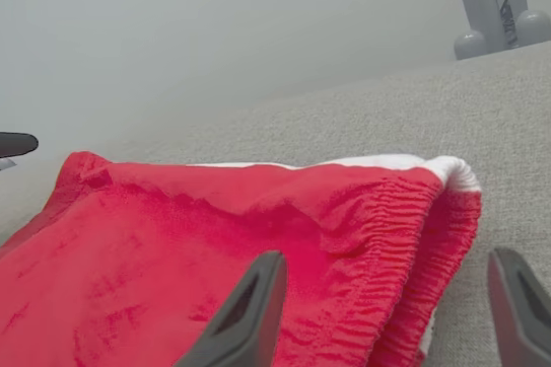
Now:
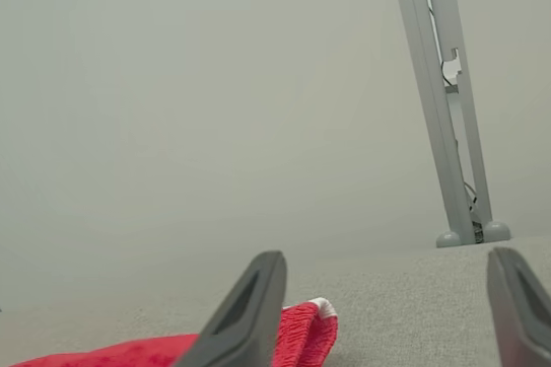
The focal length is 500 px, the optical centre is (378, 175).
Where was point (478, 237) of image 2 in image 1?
[509, 34]
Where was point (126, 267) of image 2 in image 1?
[118, 107]
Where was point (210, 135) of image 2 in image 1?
out of view
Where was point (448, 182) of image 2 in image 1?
out of view
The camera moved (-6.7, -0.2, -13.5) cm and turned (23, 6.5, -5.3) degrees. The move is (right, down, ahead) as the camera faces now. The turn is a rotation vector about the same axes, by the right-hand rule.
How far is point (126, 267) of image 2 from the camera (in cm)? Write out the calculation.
In image 1: (118, 107)
Lens distortion: small
Without the rotation = (118, 107) rotated by (-23, -6.5, 5.3) degrees = (34, 284)
Disparity in x = 34 - 126 = -92 px
Pixels from centre = 34 - 378 = -344 px
Depth = (focal length * move right - pixels from centre * move ahead) / disparity = (500 * (-6.7) - (-344) * (-13.5)) / (-92) = (-3350 - 4644) / (-92) = -7994 / (-92) = 86.9 cm
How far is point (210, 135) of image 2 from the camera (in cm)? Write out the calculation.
In image 1: out of view, so can't triangulate
Depth ~ 74.7 cm
